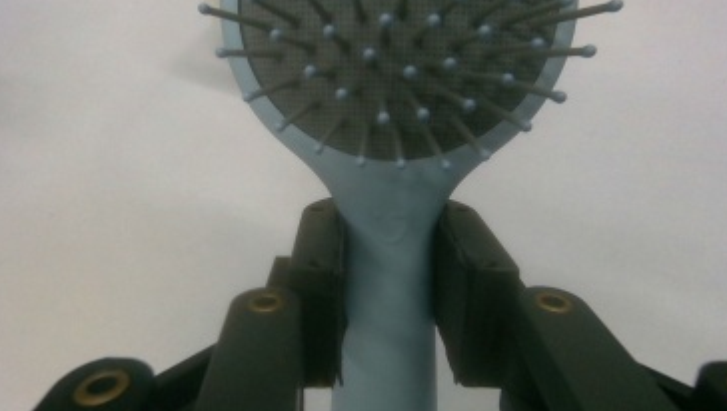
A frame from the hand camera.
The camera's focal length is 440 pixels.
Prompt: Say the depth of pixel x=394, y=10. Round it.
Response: ~8 centimetres

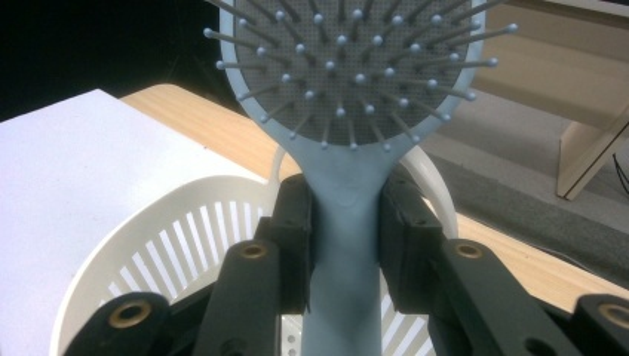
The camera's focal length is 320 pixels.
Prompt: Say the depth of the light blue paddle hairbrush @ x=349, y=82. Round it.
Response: ~8 centimetres

